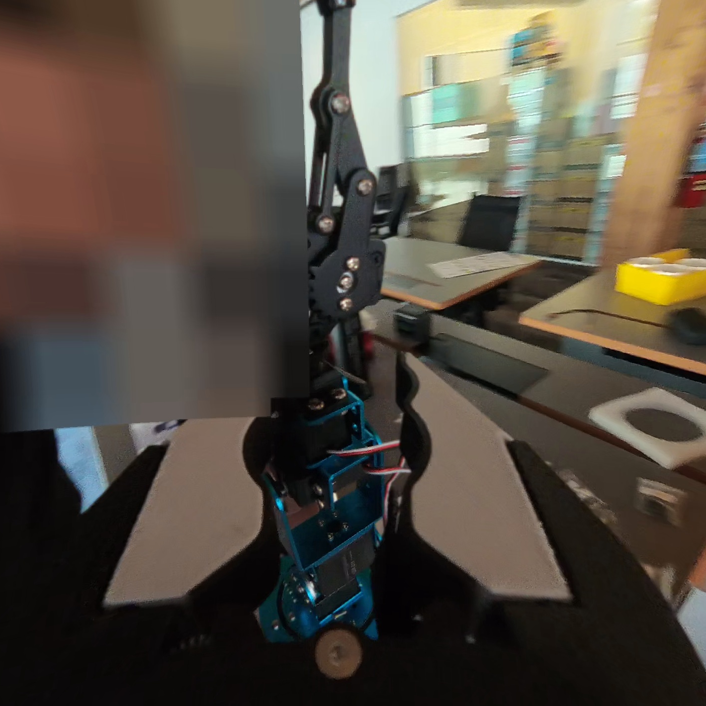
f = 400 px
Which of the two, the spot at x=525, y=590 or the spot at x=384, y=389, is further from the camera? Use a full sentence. Measured from the camera, the farther of the spot at x=525, y=590 and the spot at x=384, y=389 is the spot at x=384, y=389.
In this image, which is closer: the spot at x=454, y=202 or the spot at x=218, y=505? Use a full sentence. Of the spot at x=454, y=202 and the spot at x=218, y=505, nearest the camera position is the spot at x=218, y=505.
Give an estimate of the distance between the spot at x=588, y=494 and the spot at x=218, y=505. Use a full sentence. distance from the spot at x=588, y=494 to the spot at x=218, y=505 is roughly 51.5cm
